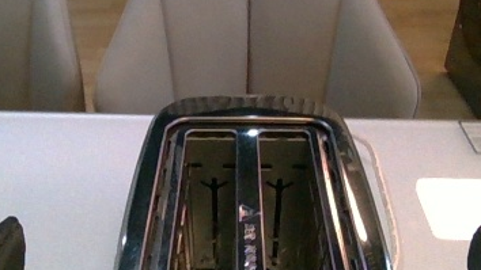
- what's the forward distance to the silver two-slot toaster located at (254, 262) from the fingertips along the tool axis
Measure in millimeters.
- 134 millimeters
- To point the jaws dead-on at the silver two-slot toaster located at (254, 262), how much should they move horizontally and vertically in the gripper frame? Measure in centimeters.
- 2.0 centimeters to the right, then 14.0 centimeters down
